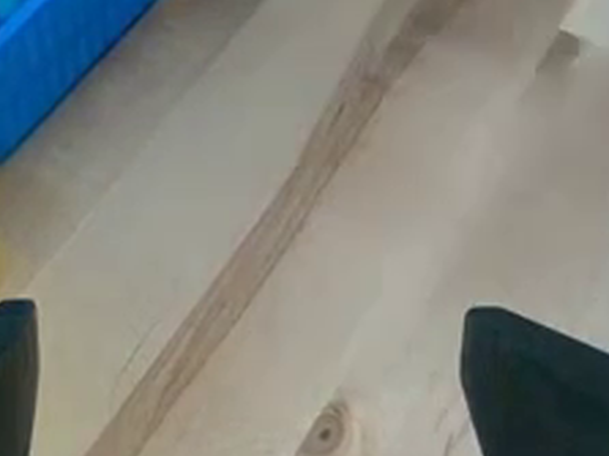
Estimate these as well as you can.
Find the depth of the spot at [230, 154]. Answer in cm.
27.0 centimeters.

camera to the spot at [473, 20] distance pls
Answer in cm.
29.8 centimeters.

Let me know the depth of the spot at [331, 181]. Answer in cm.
26.6 centimeters.

